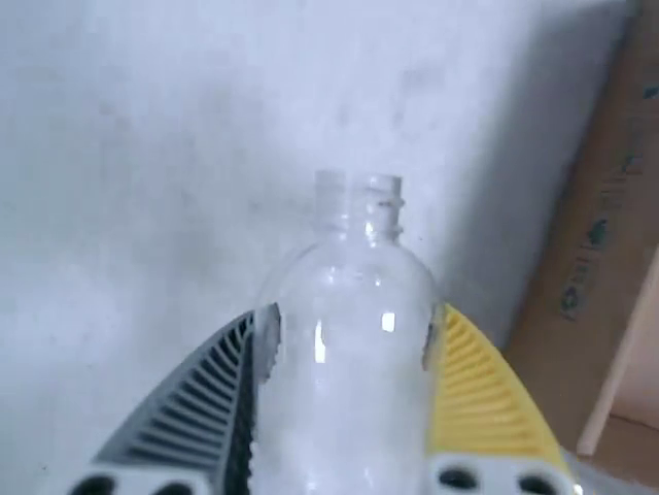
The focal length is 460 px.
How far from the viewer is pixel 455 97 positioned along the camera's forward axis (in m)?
0.18

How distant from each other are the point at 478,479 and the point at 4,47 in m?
0.20

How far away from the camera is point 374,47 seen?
177 mm

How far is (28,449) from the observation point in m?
0.16

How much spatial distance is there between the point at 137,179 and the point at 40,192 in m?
0.03

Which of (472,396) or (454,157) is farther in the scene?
(454,157)

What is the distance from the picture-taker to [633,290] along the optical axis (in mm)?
130

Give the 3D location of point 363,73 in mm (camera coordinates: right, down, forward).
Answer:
(13, -66, 176)

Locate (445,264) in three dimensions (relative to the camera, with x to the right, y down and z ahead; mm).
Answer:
(44, 6, 179)

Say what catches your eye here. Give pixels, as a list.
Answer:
- clear plastic bottle (355,259)

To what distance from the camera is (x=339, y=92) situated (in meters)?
0.17

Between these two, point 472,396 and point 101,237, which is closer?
point 472,396

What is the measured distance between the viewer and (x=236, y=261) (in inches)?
6.70

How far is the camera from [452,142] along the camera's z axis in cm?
17.7

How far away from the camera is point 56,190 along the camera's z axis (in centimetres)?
16.7

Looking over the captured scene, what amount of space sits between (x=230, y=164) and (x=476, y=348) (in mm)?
110

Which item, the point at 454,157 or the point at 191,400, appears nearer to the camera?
the point at 191,400

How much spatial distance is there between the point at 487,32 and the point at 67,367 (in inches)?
7.88
